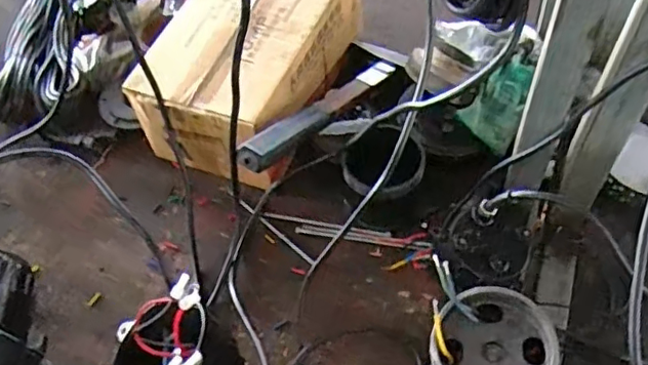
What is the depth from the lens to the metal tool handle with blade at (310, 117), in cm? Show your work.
Edge pixels: (240, 164), (395, 68)
Physical size across the line of sight ≈ 21.6 cm
Size in the image = √((395 - 240)² + (164 - 68)²) = 182 px
Focal length ≈ 610 px
Distance = focal length · physical size / size in the image = 610 · 21.6 / 182 = 72.4 cm
